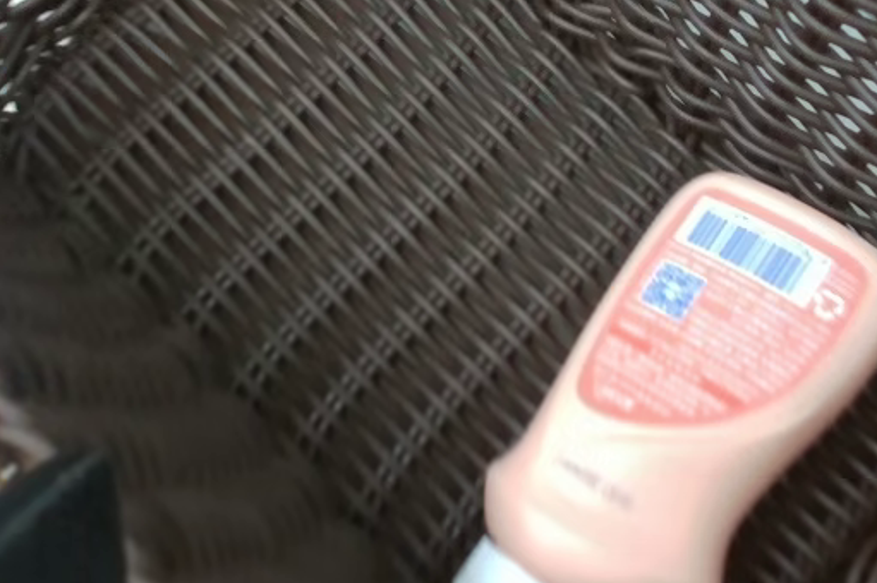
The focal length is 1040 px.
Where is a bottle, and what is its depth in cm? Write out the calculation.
Pixel: (750, 312)
Opposite edges: (558, 379), (750, 507)
Size in the image = sqrt((750 - 558)^2 + (507 - 379)^2) = 231 px
Physical size ≈ 4.6 cm
Depth = focal length * physical size / size in the image = 1040 * 4.6 / 231 = 20.7 cm
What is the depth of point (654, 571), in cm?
20.4
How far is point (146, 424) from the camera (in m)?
0.187
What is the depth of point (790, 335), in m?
0.218
